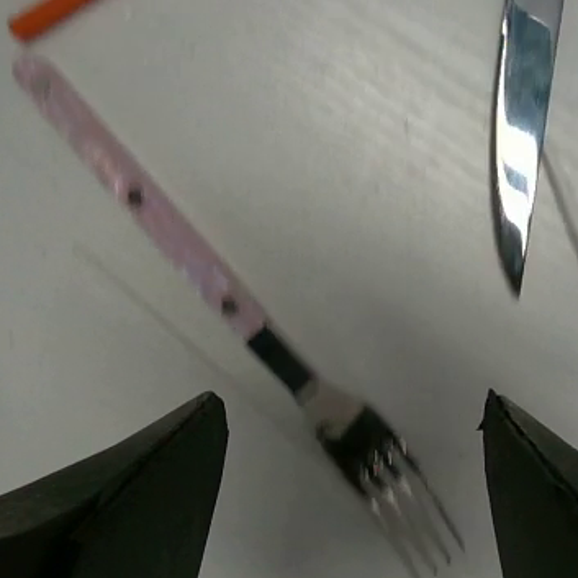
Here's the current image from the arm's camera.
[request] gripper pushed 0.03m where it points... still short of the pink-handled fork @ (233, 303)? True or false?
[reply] true
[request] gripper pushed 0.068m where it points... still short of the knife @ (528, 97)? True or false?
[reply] true
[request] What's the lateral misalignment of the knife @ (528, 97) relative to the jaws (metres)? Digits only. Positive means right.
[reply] 0.053
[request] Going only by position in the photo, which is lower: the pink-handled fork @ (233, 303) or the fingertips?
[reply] the fingertips
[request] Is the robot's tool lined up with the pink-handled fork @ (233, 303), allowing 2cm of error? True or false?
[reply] false
